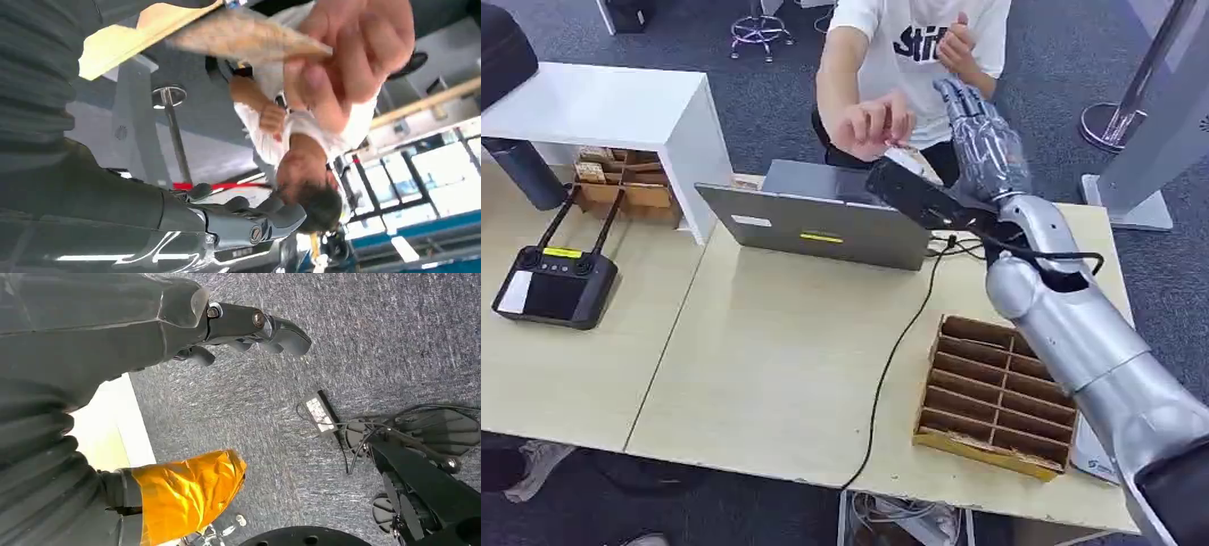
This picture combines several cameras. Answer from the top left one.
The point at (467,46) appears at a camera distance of 2.10 m.
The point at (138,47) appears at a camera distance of 0.54 m.
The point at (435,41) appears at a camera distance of 2.22 m.
